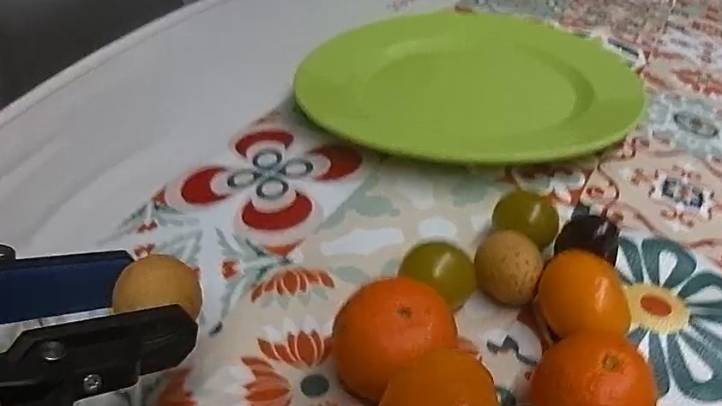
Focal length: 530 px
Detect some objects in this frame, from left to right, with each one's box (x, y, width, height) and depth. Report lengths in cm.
green plate: [294, 12, 350, 152]; 31.9 cm
dark purple round fruit: [554, 215, 65, 49]; 19.3 cm

